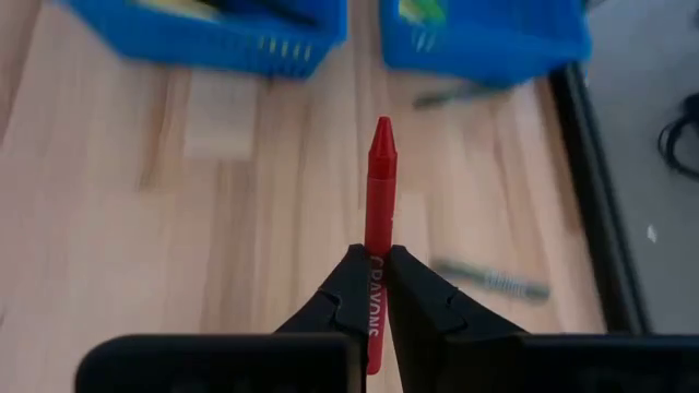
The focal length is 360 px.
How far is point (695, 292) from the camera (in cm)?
137.9
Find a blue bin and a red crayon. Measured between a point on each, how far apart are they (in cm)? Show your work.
Blue bin: at (268, 47), depth ≈ 20.8 cm
Red crayon: at (382, 153), depth ≈ 8.8 cm
Gap across the image ≈ 9.5 cm
Depth gap = 20.8 - 8.8 = 12.0 cm
Total distance = √(gap across the image² + depth gap²) = √(9.5² + 12.0²) = 15.3 cm
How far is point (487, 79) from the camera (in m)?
0.285
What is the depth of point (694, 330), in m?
1.326
